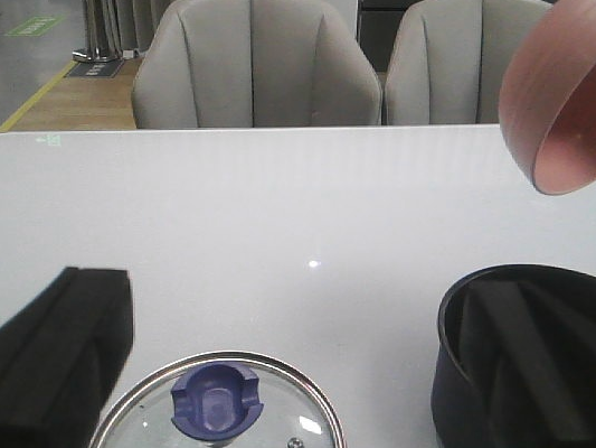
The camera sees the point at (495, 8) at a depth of 1157 millimeters.
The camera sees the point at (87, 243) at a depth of 604 millimeters.
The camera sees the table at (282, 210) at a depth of 672 millimeters.
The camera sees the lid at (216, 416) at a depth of 356 millimeters.
